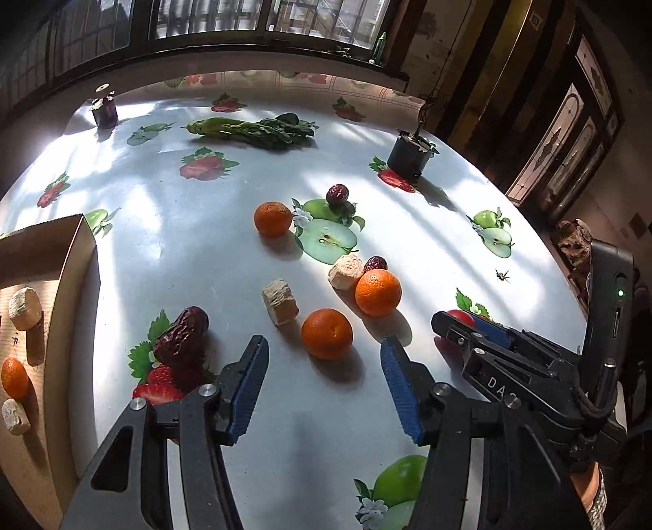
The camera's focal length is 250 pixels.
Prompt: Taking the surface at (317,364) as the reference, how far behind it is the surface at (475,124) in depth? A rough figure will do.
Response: about 0.75 m

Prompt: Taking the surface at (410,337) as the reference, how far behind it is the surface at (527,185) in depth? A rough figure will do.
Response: about 1.78 m

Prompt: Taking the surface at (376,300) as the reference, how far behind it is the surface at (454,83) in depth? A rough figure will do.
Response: about 0.75 m

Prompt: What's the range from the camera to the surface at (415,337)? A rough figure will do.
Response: about 0.19 m

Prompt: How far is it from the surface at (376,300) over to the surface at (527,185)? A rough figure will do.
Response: about 3.03 m

